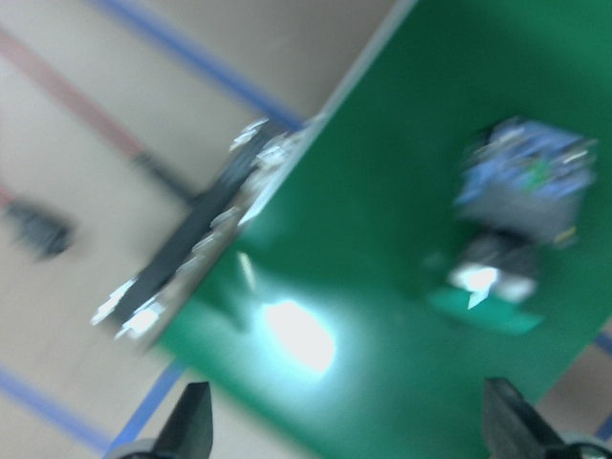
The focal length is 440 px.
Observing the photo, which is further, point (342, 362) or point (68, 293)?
point (68, 293)

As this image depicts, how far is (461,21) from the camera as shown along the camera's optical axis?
0.587ft

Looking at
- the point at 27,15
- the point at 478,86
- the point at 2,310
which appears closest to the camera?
the point at 478,86

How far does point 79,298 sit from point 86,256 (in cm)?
2.6

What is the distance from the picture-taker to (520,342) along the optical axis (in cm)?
19.3

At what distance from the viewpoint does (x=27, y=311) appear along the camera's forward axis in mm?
269

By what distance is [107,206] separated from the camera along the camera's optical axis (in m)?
0.262

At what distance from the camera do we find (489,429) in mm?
140

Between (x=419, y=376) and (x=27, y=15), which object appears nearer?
(x=419, y=376)

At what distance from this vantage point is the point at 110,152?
258 mm

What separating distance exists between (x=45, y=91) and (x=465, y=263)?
246 millimetres

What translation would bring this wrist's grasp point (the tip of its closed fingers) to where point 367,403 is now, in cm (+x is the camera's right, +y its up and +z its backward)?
(1.4, -1.9, -3.8)

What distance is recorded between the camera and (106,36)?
251 mm

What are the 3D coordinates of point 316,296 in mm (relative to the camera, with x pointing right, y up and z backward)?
(3, -29, -193)

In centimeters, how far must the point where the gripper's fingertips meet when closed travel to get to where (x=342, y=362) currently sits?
3.6

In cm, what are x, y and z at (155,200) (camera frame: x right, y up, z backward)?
(-9.0, 1.8, -26.1)

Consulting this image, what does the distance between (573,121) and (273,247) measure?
0.135m

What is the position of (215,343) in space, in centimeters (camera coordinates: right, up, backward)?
(-4.1, -5.0, -19.7)

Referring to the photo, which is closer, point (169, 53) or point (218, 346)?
point (218, 346)

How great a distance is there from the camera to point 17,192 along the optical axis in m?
0.261

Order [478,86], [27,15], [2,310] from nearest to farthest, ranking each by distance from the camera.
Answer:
[478,86]
[27,15]
[2,310]

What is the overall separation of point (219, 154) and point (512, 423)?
0.651ft

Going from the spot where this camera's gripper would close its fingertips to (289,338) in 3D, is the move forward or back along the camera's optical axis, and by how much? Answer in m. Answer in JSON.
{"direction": "forward", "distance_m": 0.035}

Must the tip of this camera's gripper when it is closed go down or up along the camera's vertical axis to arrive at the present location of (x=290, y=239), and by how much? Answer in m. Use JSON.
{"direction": "up", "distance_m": 0.054}

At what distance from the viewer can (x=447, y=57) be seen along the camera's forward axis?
18.1 cm

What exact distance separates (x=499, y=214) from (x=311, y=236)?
0.260ft

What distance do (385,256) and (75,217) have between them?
0.187 metres
